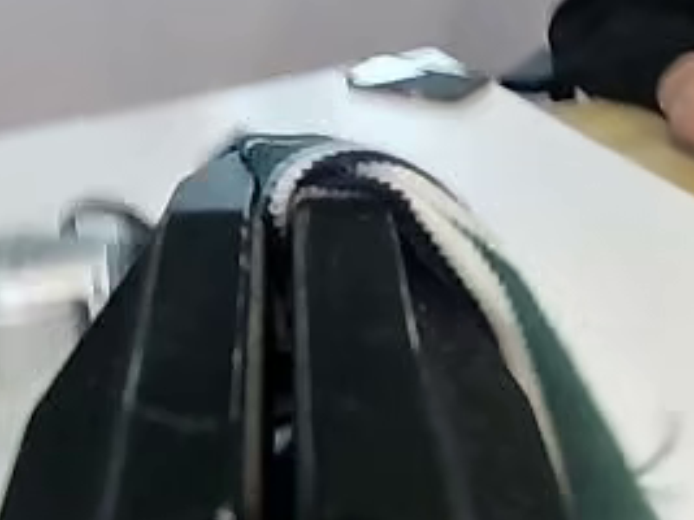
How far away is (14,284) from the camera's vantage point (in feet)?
1.02

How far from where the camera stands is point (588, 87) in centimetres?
85.2

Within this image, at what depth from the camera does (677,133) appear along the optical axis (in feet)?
2.42

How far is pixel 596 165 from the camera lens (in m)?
0.70

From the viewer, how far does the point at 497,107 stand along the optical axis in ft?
2.73

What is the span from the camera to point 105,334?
0.06 meters

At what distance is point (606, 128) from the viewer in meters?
0.79
